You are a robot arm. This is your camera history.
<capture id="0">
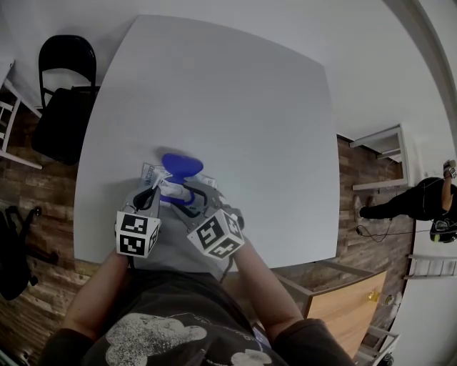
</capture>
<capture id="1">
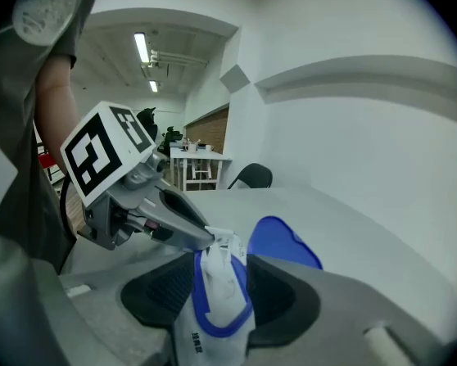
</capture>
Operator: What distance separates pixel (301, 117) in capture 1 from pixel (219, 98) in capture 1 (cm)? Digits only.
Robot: 140.1
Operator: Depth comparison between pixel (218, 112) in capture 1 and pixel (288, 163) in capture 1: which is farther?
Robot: pixel (218, 112) in capture 1
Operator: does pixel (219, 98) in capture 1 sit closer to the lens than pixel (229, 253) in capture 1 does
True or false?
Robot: false
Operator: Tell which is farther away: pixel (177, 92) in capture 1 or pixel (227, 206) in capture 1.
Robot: pixel (177, 92) in capture 1
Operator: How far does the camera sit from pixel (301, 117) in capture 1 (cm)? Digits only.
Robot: 72.7
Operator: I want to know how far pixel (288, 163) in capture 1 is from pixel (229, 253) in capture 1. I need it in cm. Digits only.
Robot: 86.0
